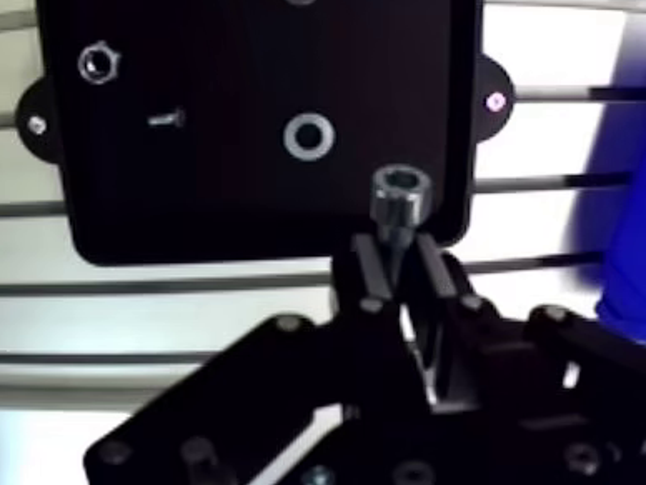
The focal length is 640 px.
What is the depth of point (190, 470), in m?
0.096
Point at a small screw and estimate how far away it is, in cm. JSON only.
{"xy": [167, 120], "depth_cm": 29.3}
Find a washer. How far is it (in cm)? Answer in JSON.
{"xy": [310, 137], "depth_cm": 30.4}
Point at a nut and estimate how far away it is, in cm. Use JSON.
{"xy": [97, 60], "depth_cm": 28.0}
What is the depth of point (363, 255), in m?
0.164
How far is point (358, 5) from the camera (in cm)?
28.0
